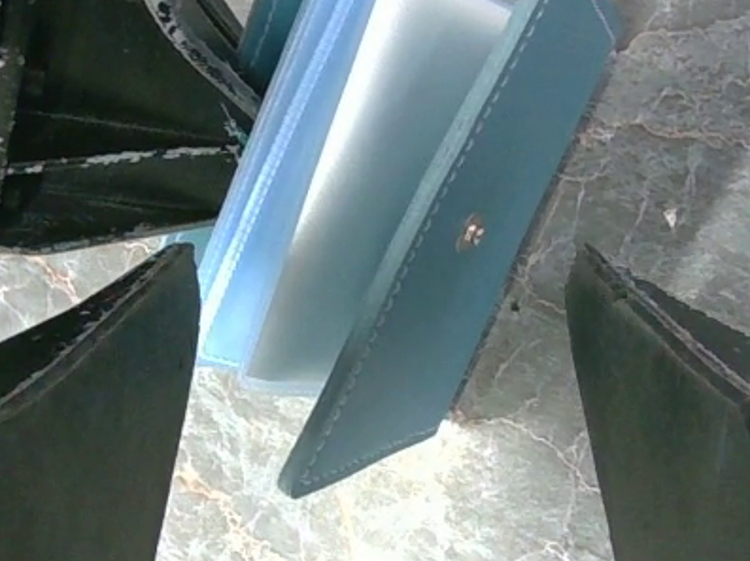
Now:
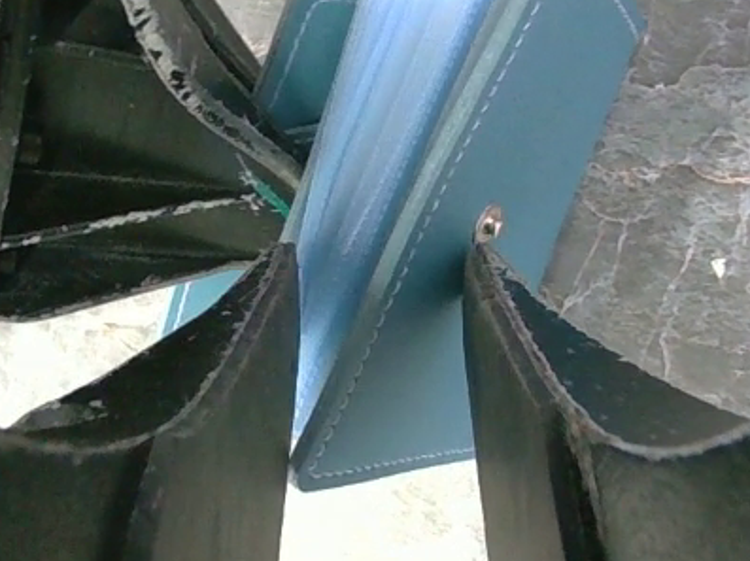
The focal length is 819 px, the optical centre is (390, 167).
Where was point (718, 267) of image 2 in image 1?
[670, 217]
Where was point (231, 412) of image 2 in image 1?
on the gripper
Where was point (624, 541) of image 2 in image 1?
on the gripper
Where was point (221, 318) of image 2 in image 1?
on the gripper
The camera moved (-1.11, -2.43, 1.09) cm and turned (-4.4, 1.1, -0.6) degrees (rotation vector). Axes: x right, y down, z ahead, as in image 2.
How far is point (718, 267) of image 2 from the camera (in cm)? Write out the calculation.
In image 1: (670, 217)
Lens distortion: small
With the camera's turn undone = (670, 217) rotated by (4.4, -1.1, 0.6) degrees = (652, 157)
Shift in y = 157 − 267 = -110 px
Pixels from centre = 157 − 167 = -10 px
Depth = (focal length × move down − pixels from centre × move ahead) / shift = (819 × (-2.43) − (-10) × 1.09) / (-110) = (-1990.17 − (-10.9)) / (-110) = -1979.27 / (-110) = 18.0 cm
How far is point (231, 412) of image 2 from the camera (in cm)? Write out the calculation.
In image 1: it moves with the camera, so can't triangulate
Depth by eye ≈ 7.9 cm
